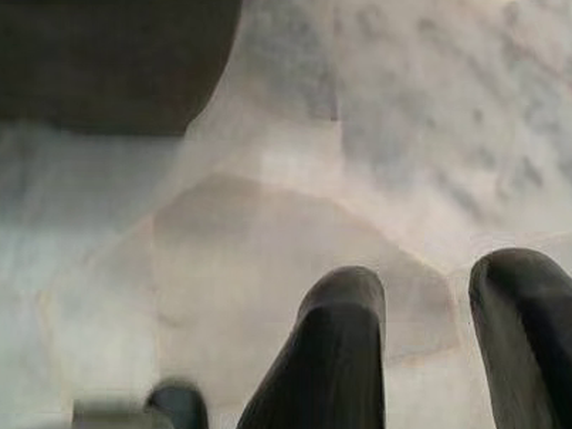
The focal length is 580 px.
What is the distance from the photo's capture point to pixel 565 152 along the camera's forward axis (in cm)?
70.9

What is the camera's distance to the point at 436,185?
2.248 ft

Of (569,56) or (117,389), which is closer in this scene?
(117,389)

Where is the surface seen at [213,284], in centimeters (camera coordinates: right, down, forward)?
(-8.0, 7.8, 64.2)

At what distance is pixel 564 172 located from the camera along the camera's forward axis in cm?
70.4

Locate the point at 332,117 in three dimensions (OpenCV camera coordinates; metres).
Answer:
(0.056, -0.115, 0.686)

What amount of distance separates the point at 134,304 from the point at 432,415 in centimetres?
35.8

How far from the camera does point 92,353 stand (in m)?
0.626

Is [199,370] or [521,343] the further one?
[199,370]

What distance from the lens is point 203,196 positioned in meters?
0.657

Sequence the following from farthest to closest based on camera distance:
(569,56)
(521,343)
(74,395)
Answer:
(569,56) > (74,395) > (521,343)

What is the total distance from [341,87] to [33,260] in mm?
397

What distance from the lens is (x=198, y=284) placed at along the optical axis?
64.2 centimetres

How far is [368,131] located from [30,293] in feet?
1.369

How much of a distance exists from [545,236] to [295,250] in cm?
31.3

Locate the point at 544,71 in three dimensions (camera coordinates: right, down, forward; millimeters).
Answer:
(332, -184, 723)

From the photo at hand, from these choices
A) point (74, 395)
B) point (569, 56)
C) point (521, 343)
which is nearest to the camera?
point (521, 343)

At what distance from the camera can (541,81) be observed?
0.721 m

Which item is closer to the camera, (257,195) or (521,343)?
(521,343)

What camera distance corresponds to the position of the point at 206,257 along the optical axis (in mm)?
646

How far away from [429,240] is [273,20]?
1.058ft

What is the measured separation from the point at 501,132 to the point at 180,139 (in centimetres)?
38.9

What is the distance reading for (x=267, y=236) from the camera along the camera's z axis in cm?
65.5
